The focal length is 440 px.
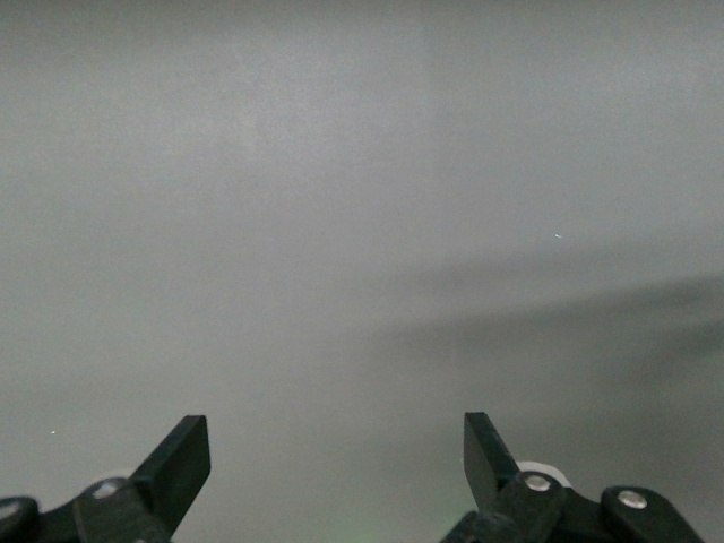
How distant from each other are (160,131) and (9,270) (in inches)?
10.65

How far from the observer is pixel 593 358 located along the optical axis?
556 mm

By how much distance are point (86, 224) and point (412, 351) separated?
435 mm

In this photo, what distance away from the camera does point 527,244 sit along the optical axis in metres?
0.53

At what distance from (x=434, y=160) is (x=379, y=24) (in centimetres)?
15.9

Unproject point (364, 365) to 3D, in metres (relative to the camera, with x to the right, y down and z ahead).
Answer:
(-0.001, 0.116, 0.568)

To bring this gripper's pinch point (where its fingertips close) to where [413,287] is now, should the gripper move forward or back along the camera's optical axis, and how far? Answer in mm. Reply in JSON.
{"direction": "forward", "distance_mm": 378}

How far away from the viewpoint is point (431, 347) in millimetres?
559

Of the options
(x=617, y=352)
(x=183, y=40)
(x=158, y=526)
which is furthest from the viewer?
(x=617, y=352)

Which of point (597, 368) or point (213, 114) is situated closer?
point (213, 114)

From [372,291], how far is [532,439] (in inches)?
11.65

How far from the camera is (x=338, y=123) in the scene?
1.646ft

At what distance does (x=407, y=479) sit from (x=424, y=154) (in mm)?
433

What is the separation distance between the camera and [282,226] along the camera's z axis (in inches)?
20.89

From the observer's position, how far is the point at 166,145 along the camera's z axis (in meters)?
0.51

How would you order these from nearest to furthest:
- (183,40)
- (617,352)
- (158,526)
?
(158,526), (183,40), (617,352)

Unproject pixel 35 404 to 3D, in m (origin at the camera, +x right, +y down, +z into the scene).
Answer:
(-0.452, 0.175, 0.595)

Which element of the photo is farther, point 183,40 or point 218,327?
point 218,327

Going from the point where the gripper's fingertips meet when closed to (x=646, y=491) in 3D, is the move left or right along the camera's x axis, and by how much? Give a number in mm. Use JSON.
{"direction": "right", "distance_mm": 74}

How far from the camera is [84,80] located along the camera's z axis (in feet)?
1.64

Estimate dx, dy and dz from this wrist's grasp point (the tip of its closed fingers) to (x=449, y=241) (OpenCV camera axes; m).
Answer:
(0.112, -0.104, 0.364)

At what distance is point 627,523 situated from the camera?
0.295 ft

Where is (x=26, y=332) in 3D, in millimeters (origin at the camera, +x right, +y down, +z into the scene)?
(-445, 73, 571)

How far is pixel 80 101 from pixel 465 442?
0.57 m

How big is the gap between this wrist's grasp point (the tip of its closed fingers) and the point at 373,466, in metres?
0.48

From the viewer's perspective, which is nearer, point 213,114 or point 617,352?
point 213,114

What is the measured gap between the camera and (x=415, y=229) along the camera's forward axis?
526mm
